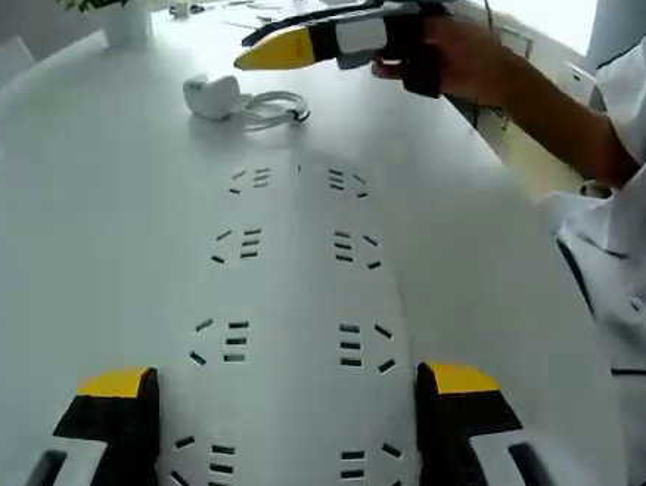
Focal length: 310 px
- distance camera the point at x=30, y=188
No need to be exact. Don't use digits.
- Nineteen centimetres.
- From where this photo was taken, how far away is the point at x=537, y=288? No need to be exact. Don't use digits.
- Seventeen centimetres.
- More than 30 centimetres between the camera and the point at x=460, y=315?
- No.
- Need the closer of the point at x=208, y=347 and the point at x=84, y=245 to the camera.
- The point at x=208, y=347.
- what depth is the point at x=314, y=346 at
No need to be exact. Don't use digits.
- Ten centimetres.
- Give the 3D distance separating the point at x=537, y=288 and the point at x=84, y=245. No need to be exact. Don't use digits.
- Twenty-nine centimetres.
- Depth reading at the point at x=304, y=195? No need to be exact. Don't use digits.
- Fourteen centimetres.
